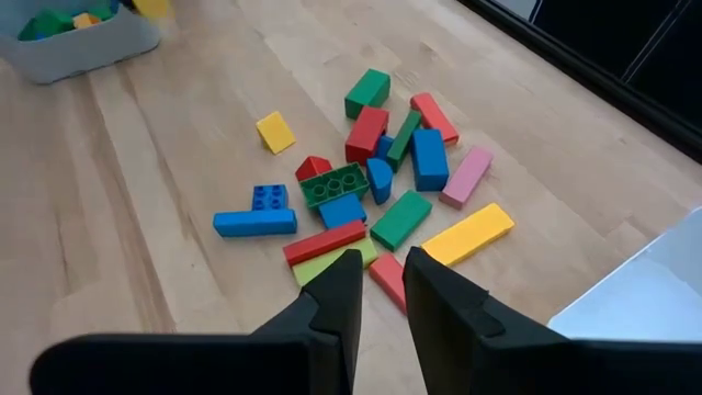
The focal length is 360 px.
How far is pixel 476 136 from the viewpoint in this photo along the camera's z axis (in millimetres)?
412

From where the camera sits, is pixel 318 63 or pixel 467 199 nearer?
pixel 467 199

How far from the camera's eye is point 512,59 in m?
0.482

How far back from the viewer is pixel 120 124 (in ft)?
1.441

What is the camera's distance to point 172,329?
304 mm

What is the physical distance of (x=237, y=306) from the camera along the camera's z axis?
31.4 centimetres

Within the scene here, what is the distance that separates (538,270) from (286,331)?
32.5 centimetres

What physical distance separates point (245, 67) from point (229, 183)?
0.648 ft

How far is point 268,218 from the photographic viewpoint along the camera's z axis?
33.3 cm

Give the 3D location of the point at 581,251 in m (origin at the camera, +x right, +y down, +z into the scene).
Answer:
(0.216, 0.050, 0.332)

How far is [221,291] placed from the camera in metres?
0.322

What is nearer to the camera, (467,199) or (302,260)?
(302,260)

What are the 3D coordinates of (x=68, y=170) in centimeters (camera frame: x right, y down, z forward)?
(-32.7, -3.2, 40.3)

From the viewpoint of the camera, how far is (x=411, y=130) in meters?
0.390

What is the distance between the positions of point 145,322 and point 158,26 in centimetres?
46.7

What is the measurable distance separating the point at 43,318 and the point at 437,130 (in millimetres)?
416

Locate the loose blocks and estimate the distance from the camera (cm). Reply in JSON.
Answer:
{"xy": [373, 187], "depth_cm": 35.1}

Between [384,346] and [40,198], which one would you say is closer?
[384,346]
